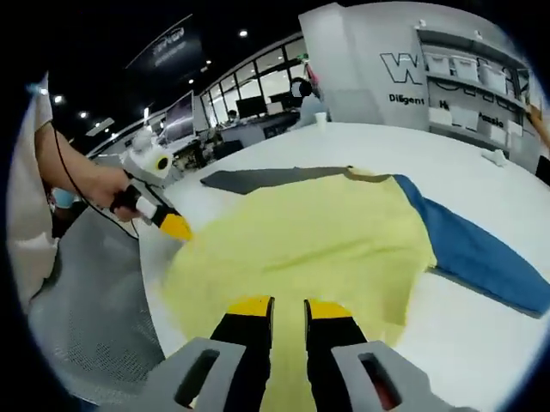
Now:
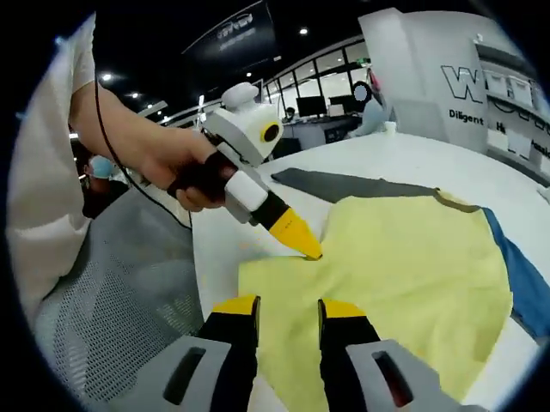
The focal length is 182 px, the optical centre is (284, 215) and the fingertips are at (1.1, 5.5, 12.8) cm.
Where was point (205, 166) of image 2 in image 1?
[126, 192]
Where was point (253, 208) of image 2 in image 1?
[150, 216]
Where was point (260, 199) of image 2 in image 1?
[152, 211]
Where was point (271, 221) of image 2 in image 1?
[160, 223]
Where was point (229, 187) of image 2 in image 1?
[137, 206]
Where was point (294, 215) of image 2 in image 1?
[174, 217]
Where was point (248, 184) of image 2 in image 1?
[145, 203]
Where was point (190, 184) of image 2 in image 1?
[121, 204]
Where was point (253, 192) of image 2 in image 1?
[148, 207]
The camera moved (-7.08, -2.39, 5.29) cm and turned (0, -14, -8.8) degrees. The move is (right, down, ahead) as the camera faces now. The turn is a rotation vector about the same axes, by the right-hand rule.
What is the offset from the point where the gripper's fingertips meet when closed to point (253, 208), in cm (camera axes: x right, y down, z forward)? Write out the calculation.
Same point in image 1: (150, 216)
Lens distortion: too large to triangulate
Estimated depth ≈ 14.7 cm
Right of the camera = (x − centre x) × depth ÷ focal length = (253 − 284) × 14.7 ÷ 182 = -2.5 cm
Down from the camera = (y − centre y) × depth ÷ focal length = (208 − 215) × 14.7 ÷ 182 = -0.6 cm
From the fingertips = (right, down, depth) − fingertips = (-2.5, -0.6, 14.7) − (1.1, 5.5, 12.8) = (-3.6, -6.1, 1.9) cm
If I closed now, would that point be between the fingertips? no
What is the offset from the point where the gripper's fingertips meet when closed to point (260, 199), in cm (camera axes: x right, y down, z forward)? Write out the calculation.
Same point in image 1: (152, 211)
Lens distortion: too large to triangulate
Estimated depth ≈ 14.6 cm
Right of the camera = (x − centre x) × depth ÷ focal length = (260 − 284) × 14.6 ÷ 182 = -1.9 cm
Down from the camera = (y − centre y) × depth ÷ focal length = (199 − 215) × 14.6 ÷ 182 = -1.3 cm
From the fingertips = (right, down, depth) − fingertips = (-1.9, -1.3, 14.6) − (1.1, 5.5, 12.8) = (-3.0, -6.8, 1.8) cm
If I closed now, would that point be between the fingertips? no
